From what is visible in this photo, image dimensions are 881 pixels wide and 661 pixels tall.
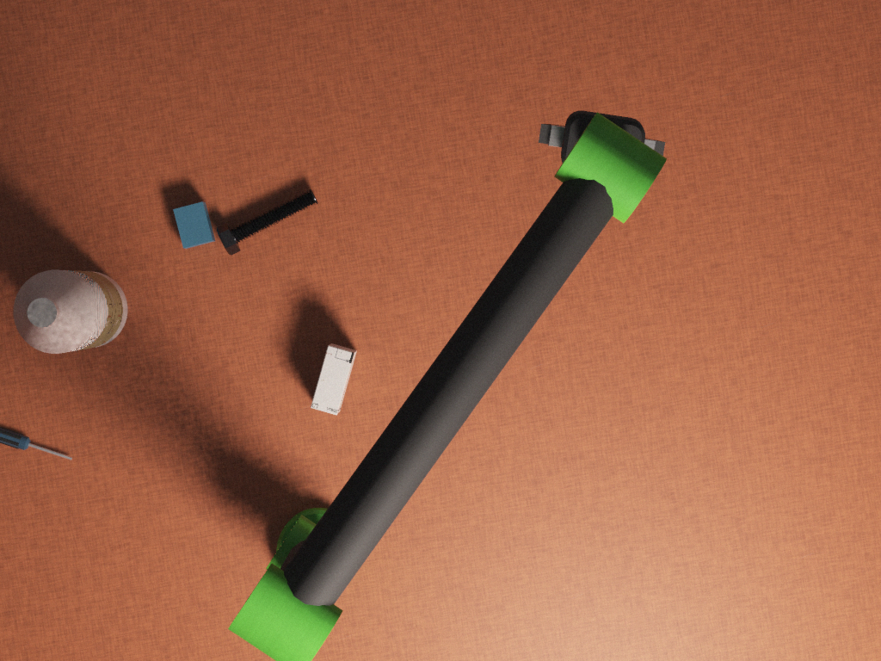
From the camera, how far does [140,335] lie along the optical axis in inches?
103.14

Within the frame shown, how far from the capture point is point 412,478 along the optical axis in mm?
2049

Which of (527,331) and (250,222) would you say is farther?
(250,222)

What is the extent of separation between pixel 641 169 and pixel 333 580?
463 millimetres

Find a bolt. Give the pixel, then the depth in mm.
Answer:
(262, 222), 2596 mm

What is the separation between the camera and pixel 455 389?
6.729 ft

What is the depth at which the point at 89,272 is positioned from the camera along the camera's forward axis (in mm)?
2534

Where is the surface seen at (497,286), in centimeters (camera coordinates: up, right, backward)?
(4.0, 5.2, -207.0)

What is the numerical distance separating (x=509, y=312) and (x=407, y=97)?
61.8 centimetres

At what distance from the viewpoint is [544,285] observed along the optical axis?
2066mm

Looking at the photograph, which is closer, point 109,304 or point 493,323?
point 493,323

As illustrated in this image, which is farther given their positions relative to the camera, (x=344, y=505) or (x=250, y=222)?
(x=250, y=222)

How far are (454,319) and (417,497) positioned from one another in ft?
0.684

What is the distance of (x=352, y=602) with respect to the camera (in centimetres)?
262.6

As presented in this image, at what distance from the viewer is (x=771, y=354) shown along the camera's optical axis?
103.13 inches

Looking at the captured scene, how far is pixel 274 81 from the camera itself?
261.4 centimetres

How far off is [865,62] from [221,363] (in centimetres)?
81.7

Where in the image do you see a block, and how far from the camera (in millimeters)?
[194, 225], 2587 millimeters

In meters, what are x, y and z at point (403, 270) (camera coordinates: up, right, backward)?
(0.069, -0.043, -2.618)
